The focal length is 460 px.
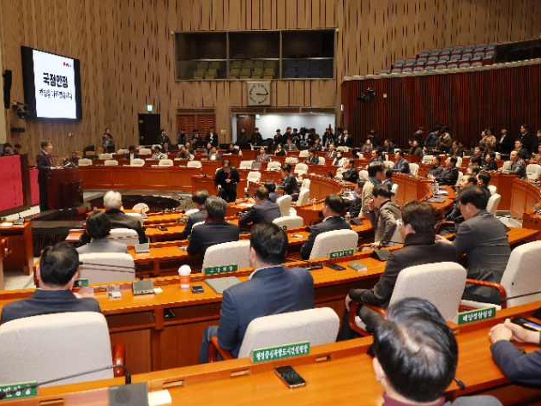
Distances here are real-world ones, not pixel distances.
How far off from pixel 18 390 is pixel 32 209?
32.4 ft

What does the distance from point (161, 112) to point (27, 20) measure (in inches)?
257

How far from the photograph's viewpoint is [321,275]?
10.2 ft

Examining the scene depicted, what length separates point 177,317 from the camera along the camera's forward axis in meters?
2.87

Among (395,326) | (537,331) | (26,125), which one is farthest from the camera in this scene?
(26,125)

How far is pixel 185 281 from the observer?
289 centimetres

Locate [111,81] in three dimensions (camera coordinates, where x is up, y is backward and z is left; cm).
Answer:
(452, -1715, 589)

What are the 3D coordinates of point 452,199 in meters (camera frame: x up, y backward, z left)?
(0.05, -6.69, -2.62)

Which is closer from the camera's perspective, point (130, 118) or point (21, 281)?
point (21, 281)

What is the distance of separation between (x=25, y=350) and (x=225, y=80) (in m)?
17.3

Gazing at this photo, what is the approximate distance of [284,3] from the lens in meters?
17.7

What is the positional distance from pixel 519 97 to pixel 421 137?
288 centimetres

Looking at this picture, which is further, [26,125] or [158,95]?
[158,95]

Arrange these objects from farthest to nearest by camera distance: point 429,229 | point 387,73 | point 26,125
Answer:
point 387,73 → point 26,125 → point 429,229

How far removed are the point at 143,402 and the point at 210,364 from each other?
0.34 m

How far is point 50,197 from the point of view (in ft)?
30.5

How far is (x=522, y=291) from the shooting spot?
285cm

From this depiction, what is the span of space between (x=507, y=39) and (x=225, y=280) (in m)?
18.1

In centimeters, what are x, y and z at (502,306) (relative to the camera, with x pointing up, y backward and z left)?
(-65, -295, -147)

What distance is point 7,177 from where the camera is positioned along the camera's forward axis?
927 cm

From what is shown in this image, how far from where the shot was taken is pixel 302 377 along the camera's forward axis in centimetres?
172

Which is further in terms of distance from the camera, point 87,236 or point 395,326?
point 87,236

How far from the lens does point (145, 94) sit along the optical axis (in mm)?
18210
